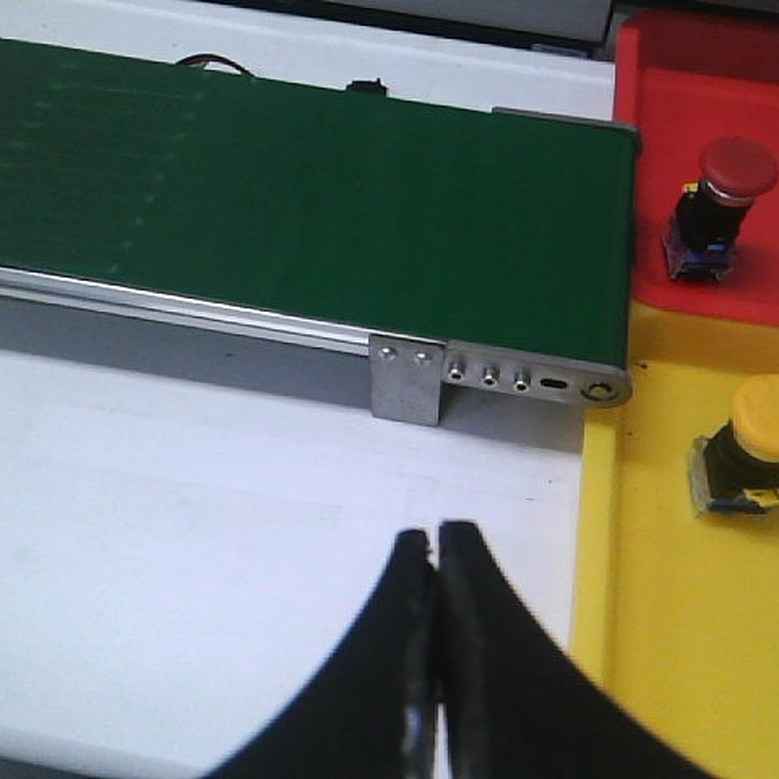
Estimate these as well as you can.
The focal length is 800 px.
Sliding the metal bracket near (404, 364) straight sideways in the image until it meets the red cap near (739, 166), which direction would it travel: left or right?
right
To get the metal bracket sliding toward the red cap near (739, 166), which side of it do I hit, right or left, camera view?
left
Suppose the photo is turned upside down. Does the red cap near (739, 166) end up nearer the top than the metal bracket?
no
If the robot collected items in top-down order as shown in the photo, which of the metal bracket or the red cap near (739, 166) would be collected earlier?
the red cap
